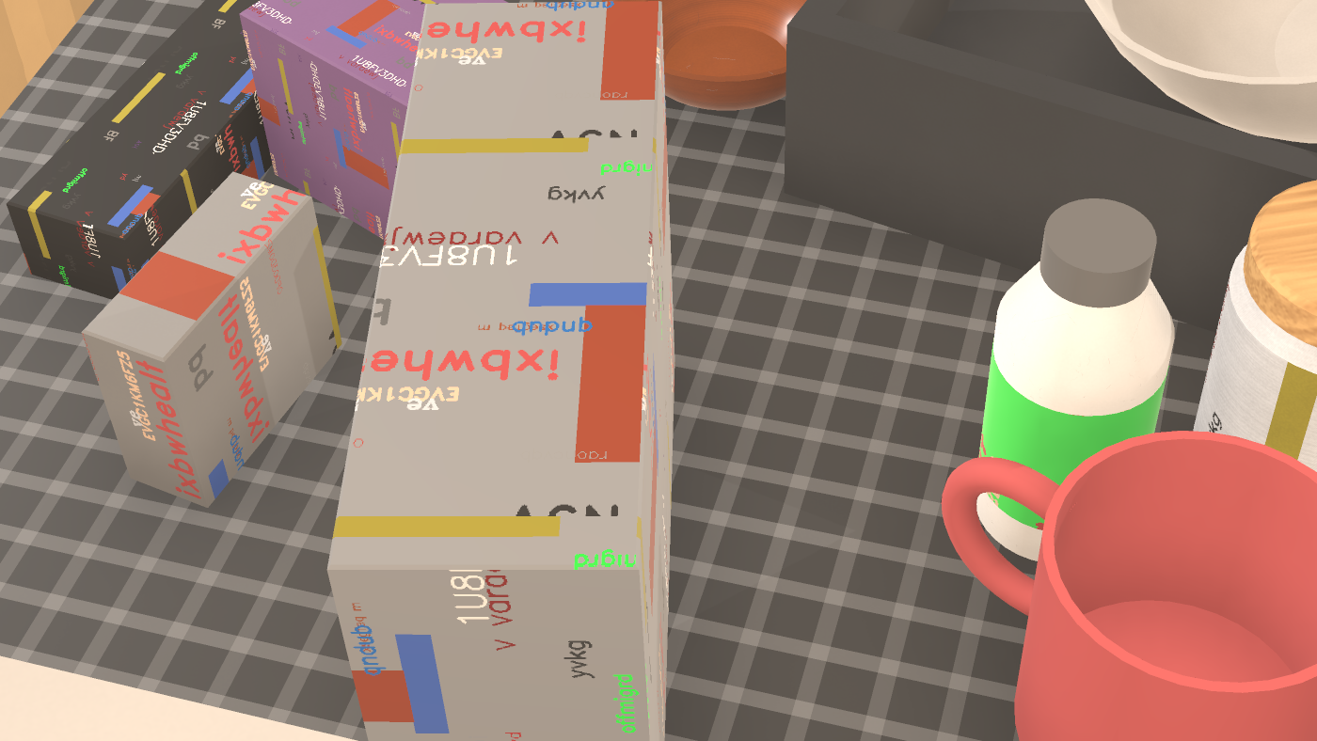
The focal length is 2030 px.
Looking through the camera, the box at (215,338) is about 62 centimeters away.
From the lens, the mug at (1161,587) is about 60 centimeters away.
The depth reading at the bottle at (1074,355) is 56 centimeters.
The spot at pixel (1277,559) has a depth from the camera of 57 centimeters.
